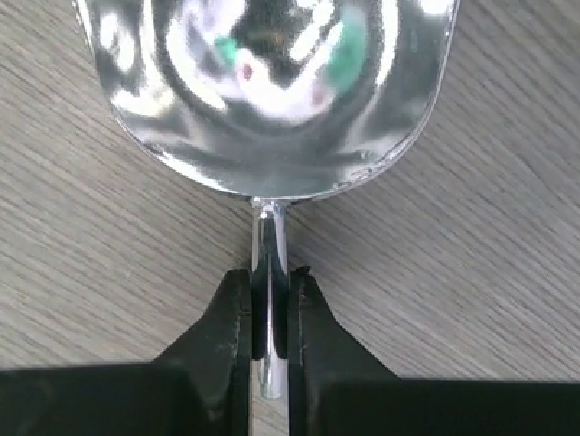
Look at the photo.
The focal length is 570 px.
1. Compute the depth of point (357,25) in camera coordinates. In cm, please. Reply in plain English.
Along the camera's viewing axis, point (357,25) is 9.2cm out.
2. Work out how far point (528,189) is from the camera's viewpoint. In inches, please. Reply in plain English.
Point (528,189) appears at a camera distance of 5.9in.
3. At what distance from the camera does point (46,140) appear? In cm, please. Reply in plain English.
In this image, the depth of point (46,140) is roughly 13.5cm.
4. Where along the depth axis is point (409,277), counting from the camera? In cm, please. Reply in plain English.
From where the picture was taken, point (409,277) is about 15.8cm away.
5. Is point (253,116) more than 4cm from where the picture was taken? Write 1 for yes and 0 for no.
1
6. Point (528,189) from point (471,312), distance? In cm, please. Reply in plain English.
distance from point (528,189) to point (471,312) is roughly 4.0cm
